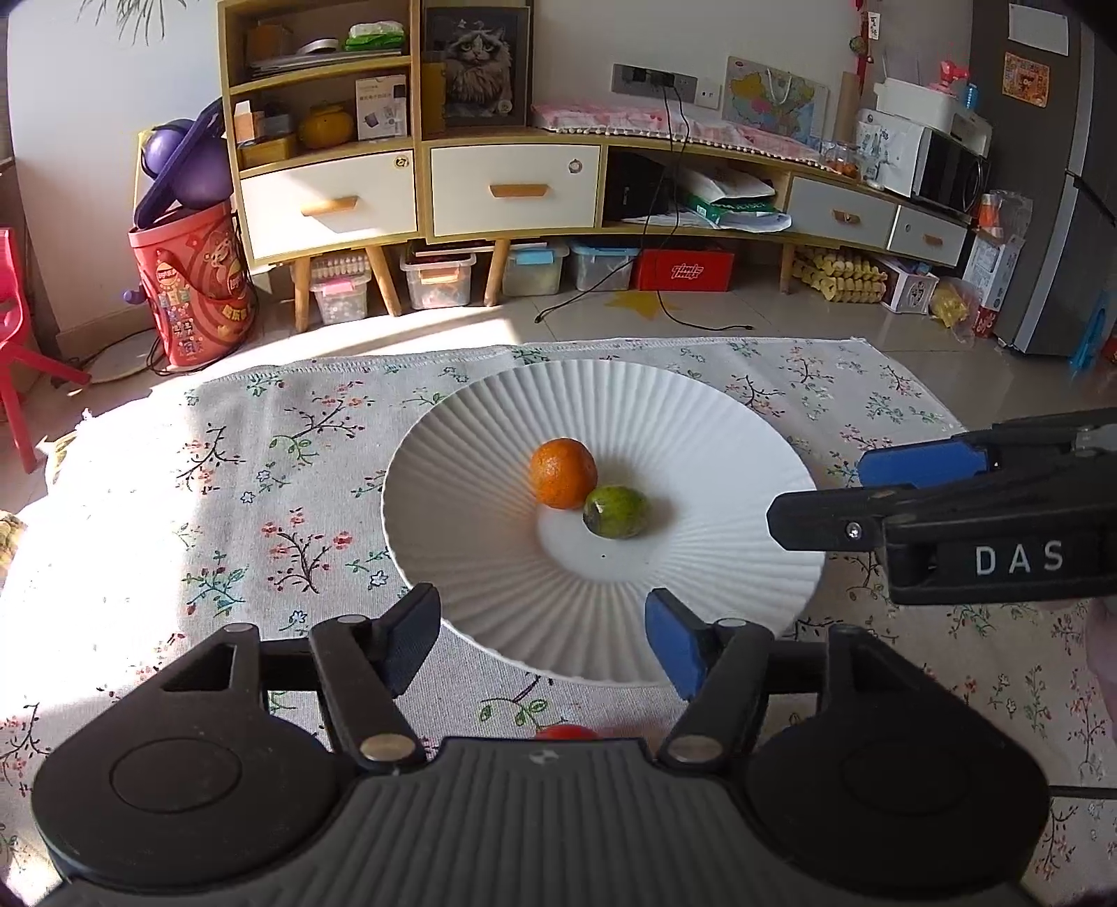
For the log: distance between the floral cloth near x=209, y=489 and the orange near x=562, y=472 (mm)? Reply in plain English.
218 mm

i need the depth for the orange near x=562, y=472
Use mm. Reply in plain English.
The depth is 258 mm.

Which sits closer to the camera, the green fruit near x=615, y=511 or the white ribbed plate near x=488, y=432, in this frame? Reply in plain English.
the green fruit

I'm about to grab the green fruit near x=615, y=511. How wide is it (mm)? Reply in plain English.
About 33 mm across.

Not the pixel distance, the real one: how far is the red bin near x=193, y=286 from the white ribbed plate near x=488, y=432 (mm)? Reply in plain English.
Estimated: 1028 mm.

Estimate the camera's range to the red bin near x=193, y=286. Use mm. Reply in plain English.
Looks like 892 mm.

